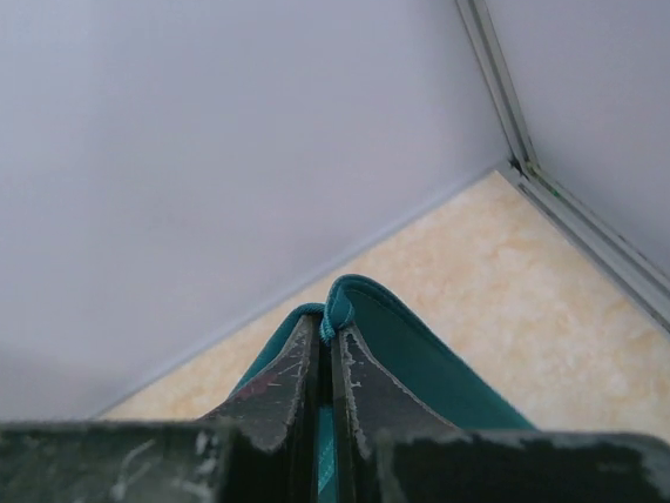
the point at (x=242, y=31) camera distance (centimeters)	67.3
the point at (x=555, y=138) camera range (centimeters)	72.1
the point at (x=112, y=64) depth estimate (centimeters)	65.9
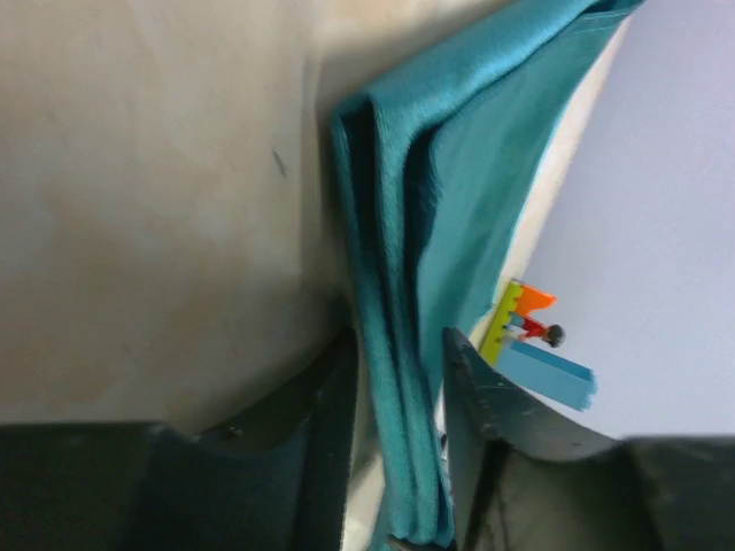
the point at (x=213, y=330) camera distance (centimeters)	9.2
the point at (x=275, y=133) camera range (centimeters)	8.3
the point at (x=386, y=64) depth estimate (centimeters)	10.4
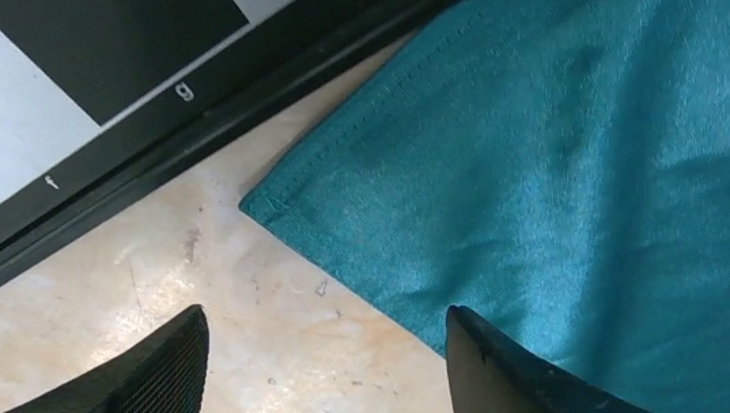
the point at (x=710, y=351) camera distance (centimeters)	20.0
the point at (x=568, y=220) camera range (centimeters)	16.0
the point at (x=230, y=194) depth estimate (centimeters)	14.5
